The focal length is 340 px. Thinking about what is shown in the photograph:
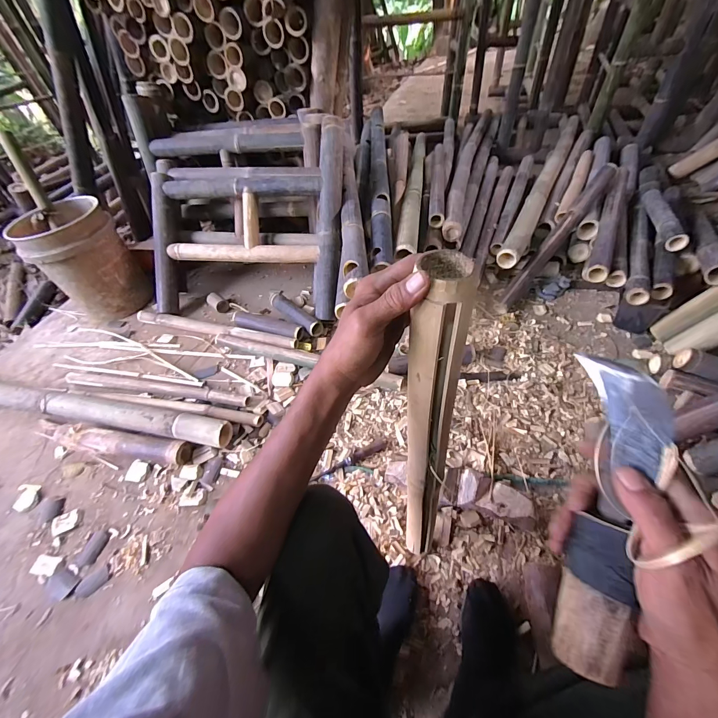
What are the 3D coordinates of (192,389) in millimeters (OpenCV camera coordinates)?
(-509, 93, 1044)

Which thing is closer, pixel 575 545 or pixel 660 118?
pixel 575 545

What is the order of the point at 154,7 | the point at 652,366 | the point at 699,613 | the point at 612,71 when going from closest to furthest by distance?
the point at 699,613 < the point at 652,366 < the point at 154,7 < the point at 612,71

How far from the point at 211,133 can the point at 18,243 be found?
0.710m

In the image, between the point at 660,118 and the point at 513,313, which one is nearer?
the point at 513,313

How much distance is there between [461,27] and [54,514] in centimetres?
265.6

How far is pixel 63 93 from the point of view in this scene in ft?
4.109

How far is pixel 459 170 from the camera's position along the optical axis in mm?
1466

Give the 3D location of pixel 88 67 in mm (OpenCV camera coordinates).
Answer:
(-1047, -1128, 1318)

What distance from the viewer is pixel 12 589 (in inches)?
28.78

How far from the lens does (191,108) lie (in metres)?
1.388

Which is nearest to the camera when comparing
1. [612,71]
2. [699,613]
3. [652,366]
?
[699,613]

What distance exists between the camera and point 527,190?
4.640 feet

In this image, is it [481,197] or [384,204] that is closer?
[384,204]

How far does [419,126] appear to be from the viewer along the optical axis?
2134 millimetres

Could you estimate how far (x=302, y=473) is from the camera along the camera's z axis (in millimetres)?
339

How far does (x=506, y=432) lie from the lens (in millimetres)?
887

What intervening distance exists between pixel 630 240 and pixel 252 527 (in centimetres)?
132.7

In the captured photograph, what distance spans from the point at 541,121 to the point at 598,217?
0.884 m

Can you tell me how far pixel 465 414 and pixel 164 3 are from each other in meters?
1.536

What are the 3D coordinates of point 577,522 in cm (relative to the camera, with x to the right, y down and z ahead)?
(17.7, 13.2, 27.6)

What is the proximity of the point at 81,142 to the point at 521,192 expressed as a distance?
5.927ft

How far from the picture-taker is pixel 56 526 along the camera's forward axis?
79.7 centimetres
